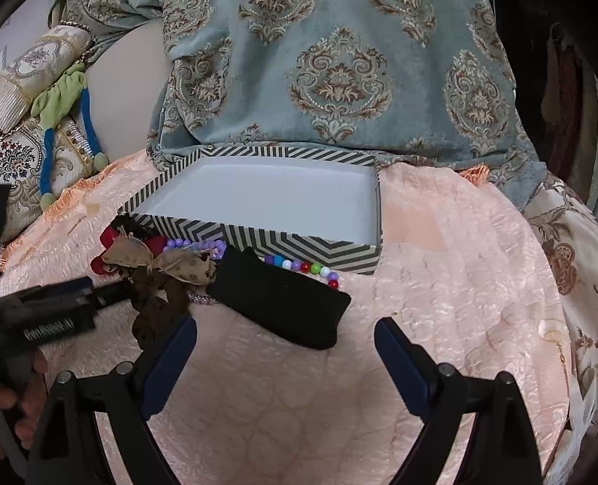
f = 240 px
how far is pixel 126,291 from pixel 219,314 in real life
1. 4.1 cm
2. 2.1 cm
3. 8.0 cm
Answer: 3
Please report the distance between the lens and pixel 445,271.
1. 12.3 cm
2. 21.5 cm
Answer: 2
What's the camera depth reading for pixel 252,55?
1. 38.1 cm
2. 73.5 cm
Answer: 1
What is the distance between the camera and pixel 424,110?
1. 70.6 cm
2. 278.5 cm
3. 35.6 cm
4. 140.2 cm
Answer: 3
